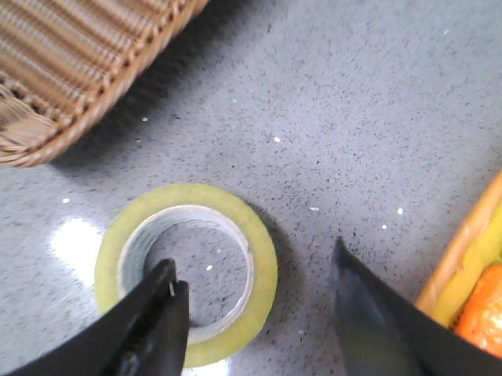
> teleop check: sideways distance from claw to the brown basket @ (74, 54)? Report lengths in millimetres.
Lining my fingers up with the brown basket @ (74, 54) takes a sideways move of 139 millimetres left.
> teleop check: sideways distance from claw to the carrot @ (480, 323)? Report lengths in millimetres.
Lining my fingers up with the carrot @ (480, 323) takes a sideways move of 139 millimetres right.
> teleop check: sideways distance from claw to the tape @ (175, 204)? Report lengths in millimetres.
Lining my fingers up with the tape @ (175, 204) takes a sideways move of 50 millimetres left.
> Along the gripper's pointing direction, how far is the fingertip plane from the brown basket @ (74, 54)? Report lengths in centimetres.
Counting only the direction the gripper points, the brown basket @ (74, 54) is ahead of the jaw tips by 21.6 centimetres.
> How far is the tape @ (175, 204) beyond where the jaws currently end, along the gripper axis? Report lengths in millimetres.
The remaining forward travel before the fingers are even with the tape @ (175, 204) is 123 millimetres.
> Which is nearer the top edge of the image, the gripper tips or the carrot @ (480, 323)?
The gripper tips are nearer the top of the image than the carrot @ (480, 323).
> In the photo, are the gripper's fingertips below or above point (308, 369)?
In the photo, the gripper's fingertips are above point (308, 369).
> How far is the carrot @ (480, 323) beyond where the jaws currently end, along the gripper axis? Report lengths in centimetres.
Ignoring sideways offset, the carrot @ (480, 323) is ahead of the fingertips along the gripper's pointing direction by 9.7 centimetres.
